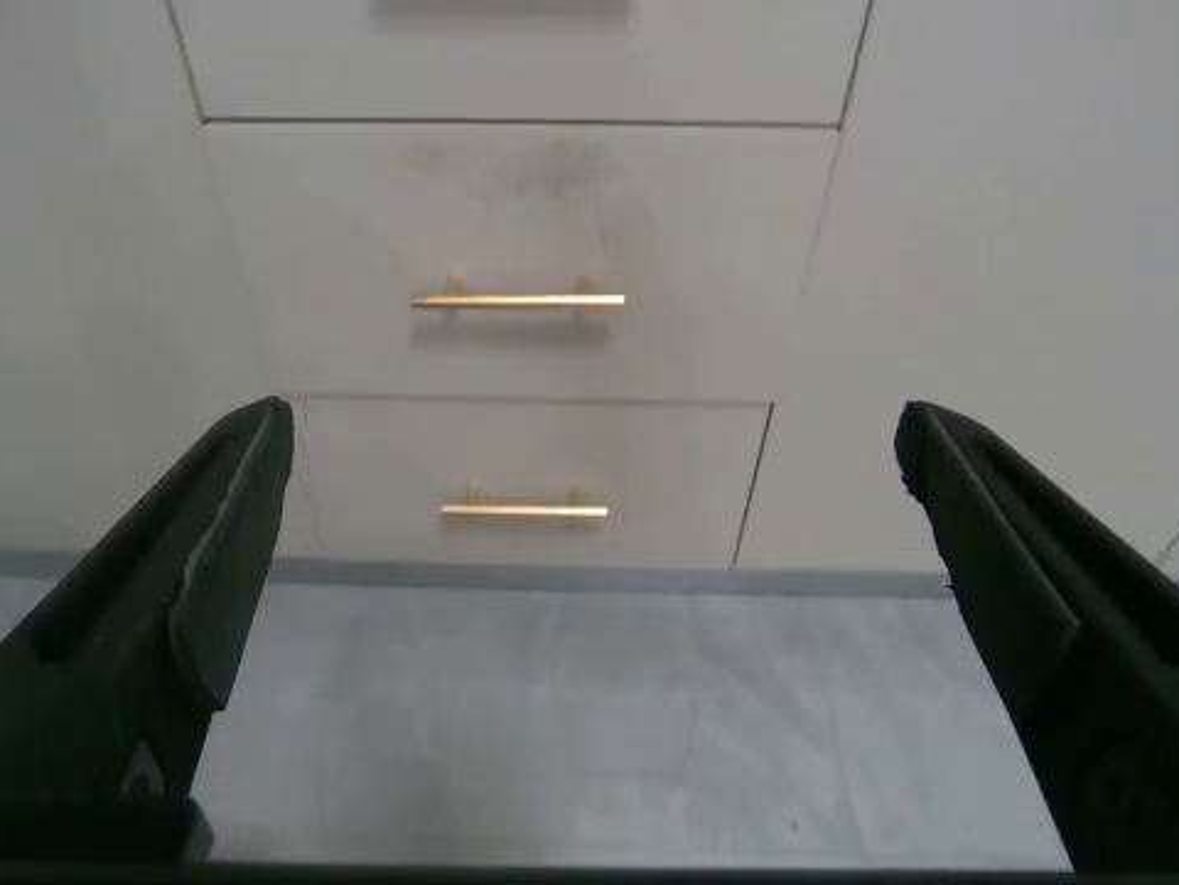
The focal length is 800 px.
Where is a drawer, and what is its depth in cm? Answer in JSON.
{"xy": [295, 60], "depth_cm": 45.4}
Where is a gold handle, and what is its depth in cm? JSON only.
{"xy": [455, 298], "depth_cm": 53.9}
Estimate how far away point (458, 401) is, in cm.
62.6
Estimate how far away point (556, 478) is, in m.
0.681
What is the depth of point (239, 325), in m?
0.589
